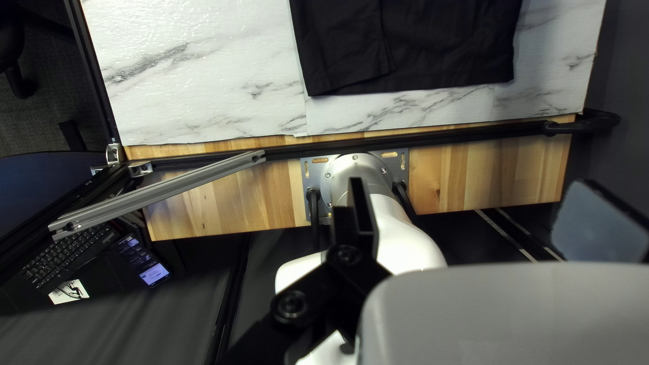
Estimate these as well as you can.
**Please estimate how far pixel (x=74, y=77) lies from pixel (x=606, y=283).
1: 116.2 inches
2: 68.7 inches**
2: 68.7 inches

**Along the viewing direction, how far away is pixel (x=98, y=208)?
1: 62.7 inches
2: 8.5 inches
3: 16.6 inches
4: 32.3 inches**
3: 16.6 inches

**What distance is pixel (x=210, y=148) from the camera at?
1: 23.5 inches
2: 38.0 inches**
1: 23.5 inches

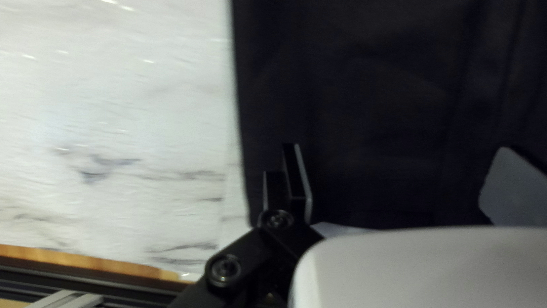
**Please estimate how far pixel (x=242, y=238) lies from pixel (x=45, y=293).
1: 8.0 inches
2: 3.8 inches**
1: 8.0 inches

**Along the viewing direction, how far away is pixel (x=396, y=283)?
1: 1.3 inches
2: 2.8 inches**
2: 2.8 inches

**What distance is pixel (x=284, y=99) from the camera at?
1: 1.4 inches
2: 0.6 inches
3: 6.5 inches
4: 3.0 inches**
3: 6.5 inches

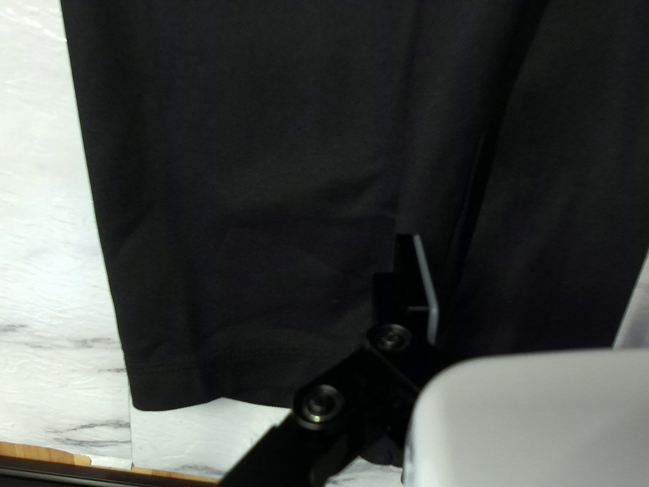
**Please estimate how far pixel (x=181, y=438) lies from pixel (x=598, y=252).
1: 16.6 inches
2: 2.6 inches
3: 4.9 inches
4: 9.0 inches**
4: 9.0 inches

**Along the viewing direction, how far away is pixel (x=181, y=438)?
1: 2.2 inches
2: 6.1 inches
3: 10.3 inches
4: 3.6 inches**
3: 10.3 inches

**What distance is pixel (x=386, y=429) from the camera at?
1: 2.6 inches
2: 6.6 inches
3: 1.7 inches
4: 4.2 inches**
4: 4.2 inches

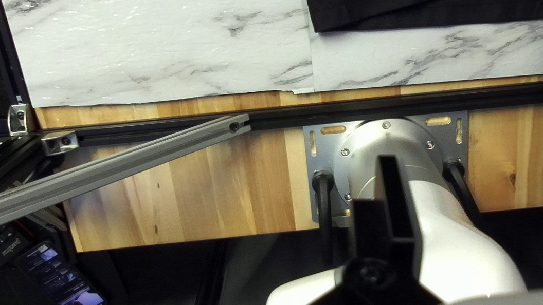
**Please estimate how far pixel (x=131, y=263) lies from pixel (x=262, y=90).
1: 23.4 inches
2: 11.3 inches**
1: 23.4 inches

**Along the viewing direction, how far away is pixel (x=131, y=263)?
1: 41.5 inches
2: 74.3 inches
3: 133.0 inches**
1: 41.5 inches

**What distance is pixel (x=328, y=142) from the camera at?
1: 15.2 inches
2: 24.1 inches**
2: 24.1 inches

